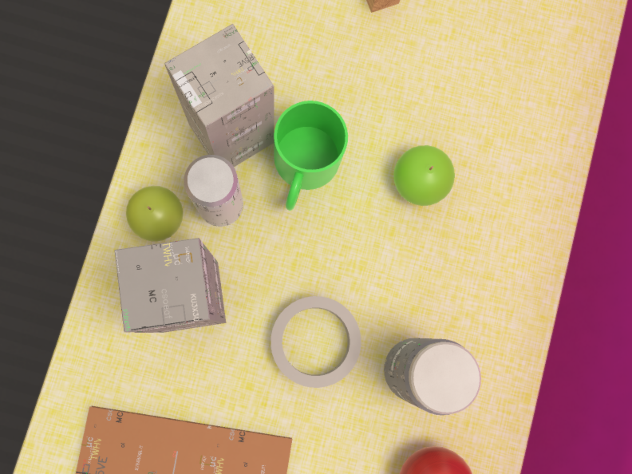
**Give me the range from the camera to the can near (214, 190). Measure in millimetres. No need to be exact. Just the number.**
676

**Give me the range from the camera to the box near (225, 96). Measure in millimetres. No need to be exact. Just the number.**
630

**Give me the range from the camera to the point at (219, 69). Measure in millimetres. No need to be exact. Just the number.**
633

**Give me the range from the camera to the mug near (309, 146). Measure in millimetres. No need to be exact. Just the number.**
822

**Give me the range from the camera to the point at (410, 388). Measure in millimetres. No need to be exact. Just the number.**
660

